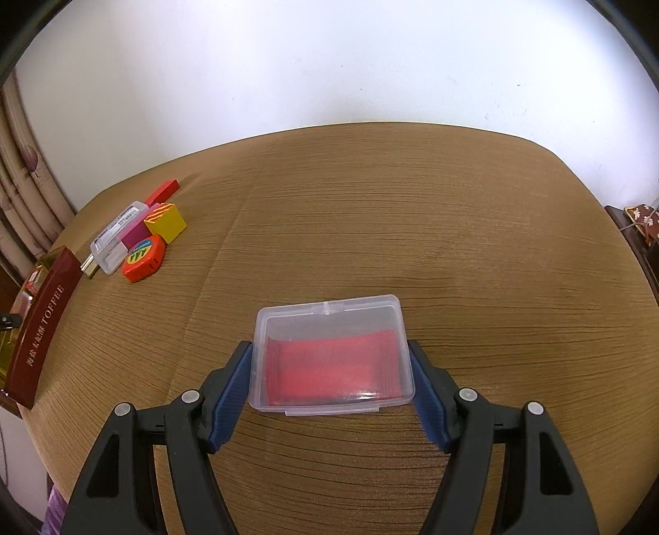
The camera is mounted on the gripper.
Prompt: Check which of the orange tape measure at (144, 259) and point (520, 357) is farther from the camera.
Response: the orange tape measure at (144, 259)

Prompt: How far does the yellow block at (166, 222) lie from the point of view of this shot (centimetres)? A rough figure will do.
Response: about 21 centimetres

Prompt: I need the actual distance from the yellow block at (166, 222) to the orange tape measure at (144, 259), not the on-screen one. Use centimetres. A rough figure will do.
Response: about 4 centimetres

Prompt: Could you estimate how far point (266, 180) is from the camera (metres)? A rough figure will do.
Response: about 0.25 metres

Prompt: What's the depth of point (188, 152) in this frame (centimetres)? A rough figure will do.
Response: about 44 centimetres

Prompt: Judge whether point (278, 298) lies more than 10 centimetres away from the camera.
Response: yes

